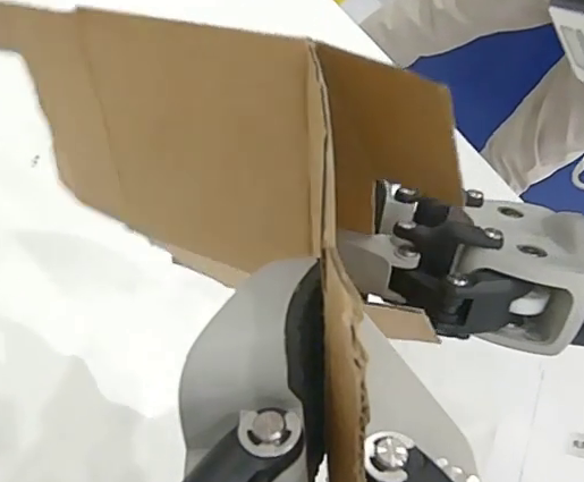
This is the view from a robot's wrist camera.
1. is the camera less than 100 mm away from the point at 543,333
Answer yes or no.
no
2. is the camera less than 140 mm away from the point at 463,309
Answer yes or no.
no
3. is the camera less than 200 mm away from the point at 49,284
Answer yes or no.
no
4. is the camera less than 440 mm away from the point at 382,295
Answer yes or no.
yes
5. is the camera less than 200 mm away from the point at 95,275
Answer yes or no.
no
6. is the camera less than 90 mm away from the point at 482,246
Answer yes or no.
no
